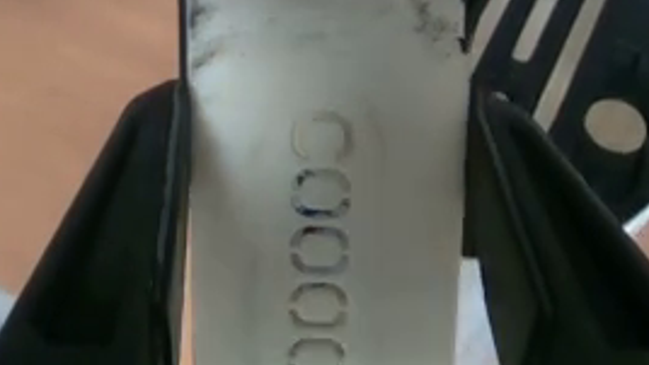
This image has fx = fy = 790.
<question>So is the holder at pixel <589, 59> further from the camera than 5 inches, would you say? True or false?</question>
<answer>true</answer>
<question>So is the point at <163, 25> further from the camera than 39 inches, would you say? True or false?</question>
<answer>false</answer>
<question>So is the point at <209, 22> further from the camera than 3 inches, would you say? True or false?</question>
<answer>true</answer>
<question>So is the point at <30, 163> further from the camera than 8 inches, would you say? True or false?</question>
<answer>true</answer>
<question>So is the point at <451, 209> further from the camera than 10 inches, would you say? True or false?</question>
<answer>false</answer>
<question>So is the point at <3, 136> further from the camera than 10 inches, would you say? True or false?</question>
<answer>true</answer>
